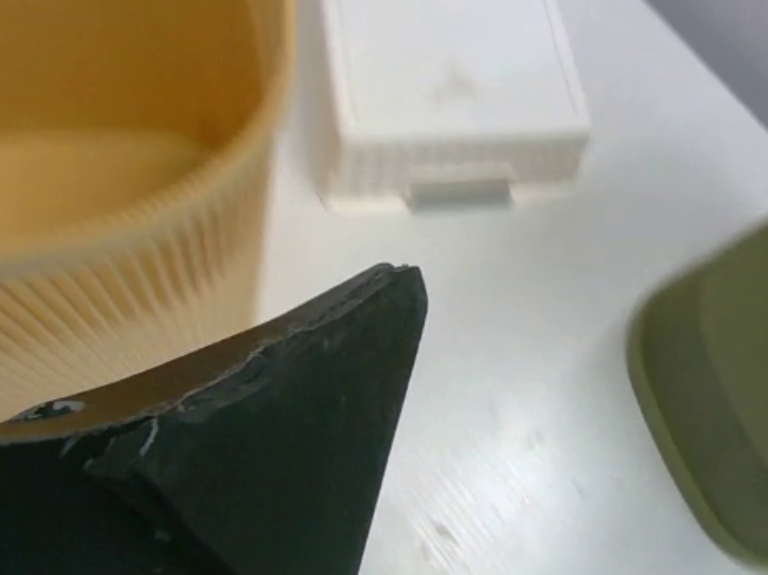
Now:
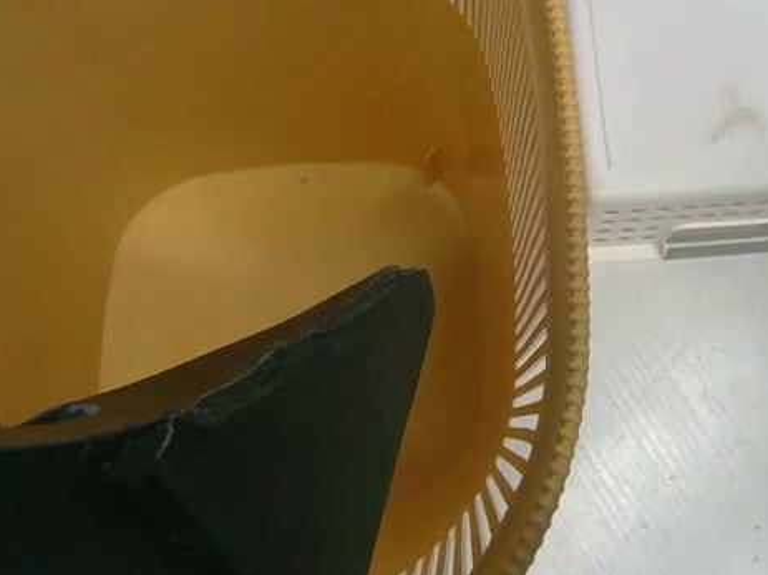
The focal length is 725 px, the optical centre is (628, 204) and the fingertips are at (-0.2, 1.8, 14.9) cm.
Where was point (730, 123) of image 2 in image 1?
[451, 87]
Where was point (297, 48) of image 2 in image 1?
[89, 16]
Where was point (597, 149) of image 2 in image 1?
[344, 99]
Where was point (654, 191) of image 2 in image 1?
[391, 134]
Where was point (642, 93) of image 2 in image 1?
[381, 65]
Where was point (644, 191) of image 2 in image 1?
[383, 133]
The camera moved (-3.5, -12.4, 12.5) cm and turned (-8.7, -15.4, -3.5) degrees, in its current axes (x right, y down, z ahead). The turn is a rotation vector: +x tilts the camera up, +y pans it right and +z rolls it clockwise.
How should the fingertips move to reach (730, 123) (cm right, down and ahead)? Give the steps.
Same point in image 1: (451, 87)
Lens distortion: small
With the camera's turn undone = (451, 87) rotated by (8.7, 15.4, 3.5) degrees = (658, -30)
Disparity in y = -30 - 123 = -153 px
Pixels from centre = -30 - 204 = -234 px
Depth = (focal length * move down - pixels from centre * move ahead) / disparity = (725 * (-12.4) - (-234) * 12.5) / (-153) = (-8990 - (-2925)) / (-153) = -6065 / (-153) = 39.6 cm
Right of the camera = (x - centre x) * depth / focal length = (730 - 628) * 39.6 / 725 = 5.6 cm
Down from the camera = (y - centre y) * depth / focal length = (123 - 204) * 39.6 / 725 = -4.4 cm
Offset = (right, down, depth) - fingertips = (5.6, -4.4, 39.6) - (-0.2, 1.8, 14.9) = (5.8, -6.2, 24.7) cm
Would closing now pinch that exact spot? no
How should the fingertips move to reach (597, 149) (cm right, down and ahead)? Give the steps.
Same point in image 1: (344, 99)
Lens distortion: small
With the camera's turn undone = (344, 99) rotated by (8.7, 15.4, 3.5) degrees = (556, -18)
Disparity in y = -18 - 149 = -167 px
Pixels from centre = -18 - 204 = -222 px
Depth = (focal length * move down - pixels from centre * move ahead) / disparity = (725 * (-12.4) - (-222) * 12.5) / (-167) = (-8990 - (-2775)) / (-167) = -6215 / (-167) = 37.2 cm
Right of the camera = (x - centre x) * depth / focal length = (597 - 628) * 37.2 / 725 = -1.6 cm
Down from the camera = (y - centre y) * depth / focal length = (149 - 204) * 37.2 / 725 = -2.8 cm
Offset = (right, down, depth) - fingertips = (-1.6, -2.8, 37.2) - (-0.2, 1.8, 14.9) = (-1.4, -4.6, 22.3) cm
Would closing now pinch that exact spot? no
